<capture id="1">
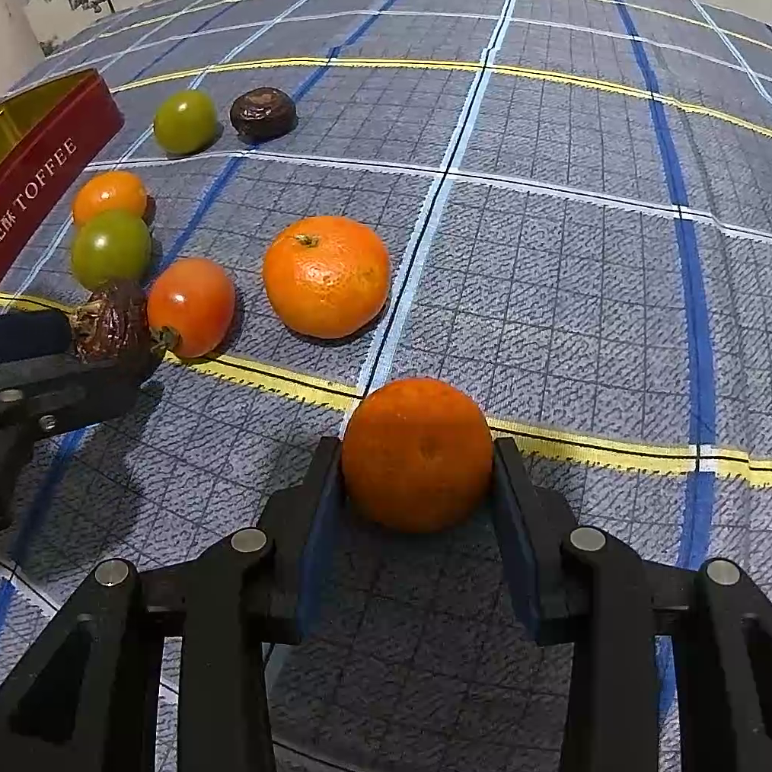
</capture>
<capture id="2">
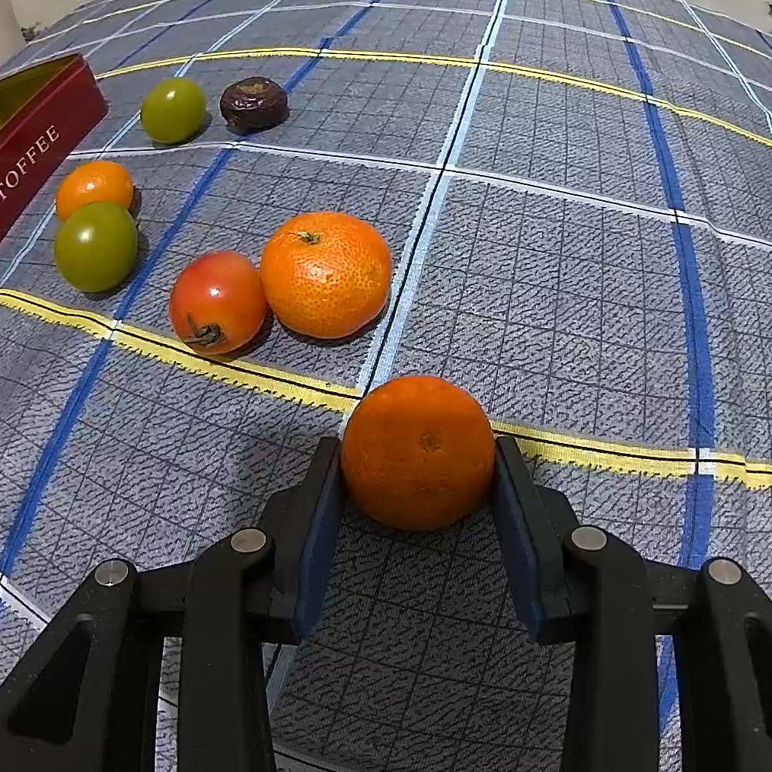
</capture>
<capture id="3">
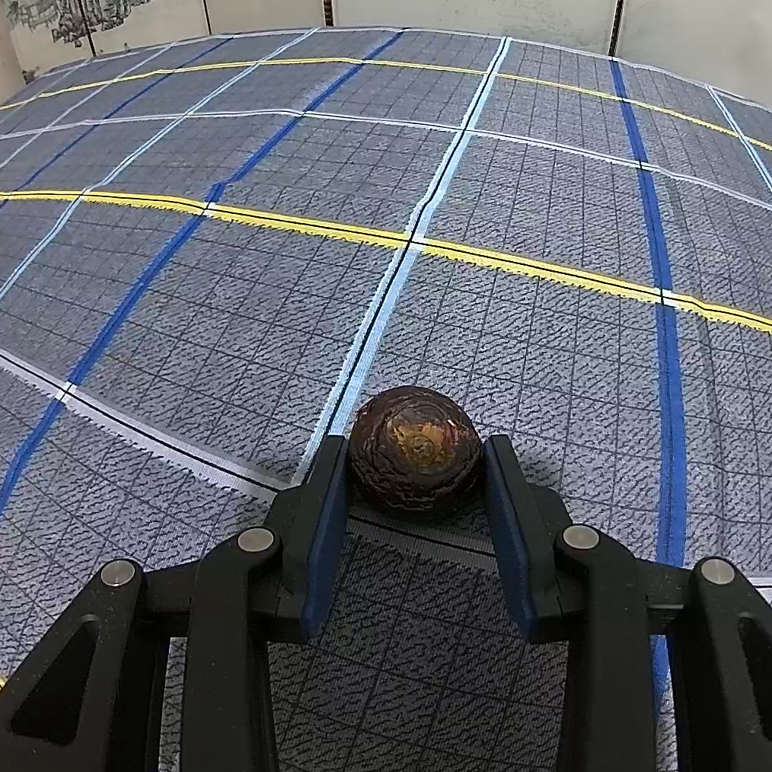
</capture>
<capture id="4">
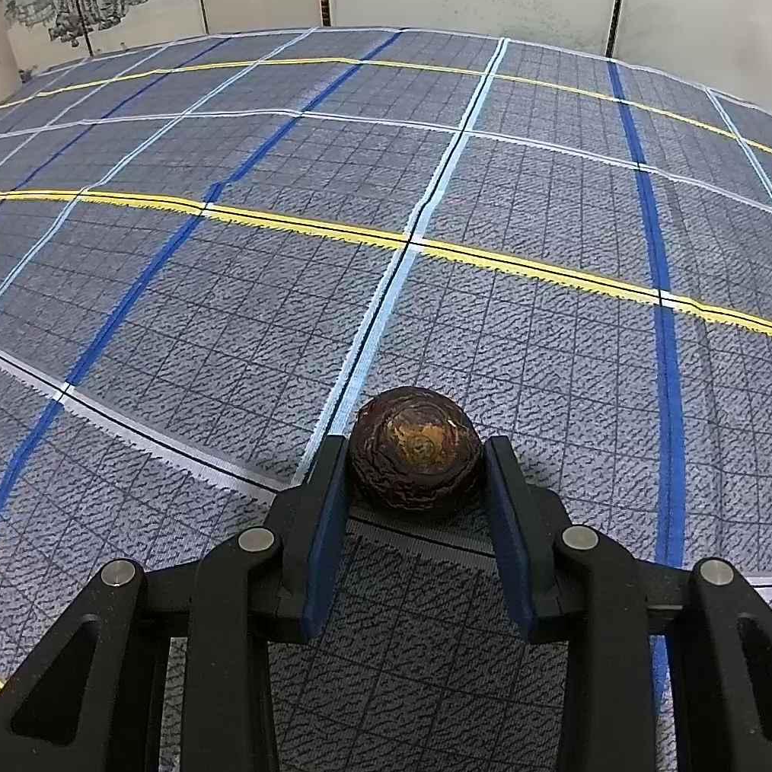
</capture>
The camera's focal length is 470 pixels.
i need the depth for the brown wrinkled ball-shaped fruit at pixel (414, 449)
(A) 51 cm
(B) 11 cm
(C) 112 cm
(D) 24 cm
B
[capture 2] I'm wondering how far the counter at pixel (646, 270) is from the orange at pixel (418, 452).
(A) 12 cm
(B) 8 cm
A
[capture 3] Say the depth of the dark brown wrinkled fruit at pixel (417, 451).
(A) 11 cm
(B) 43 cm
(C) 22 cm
A
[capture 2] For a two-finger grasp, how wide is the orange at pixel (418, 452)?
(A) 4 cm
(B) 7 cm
A
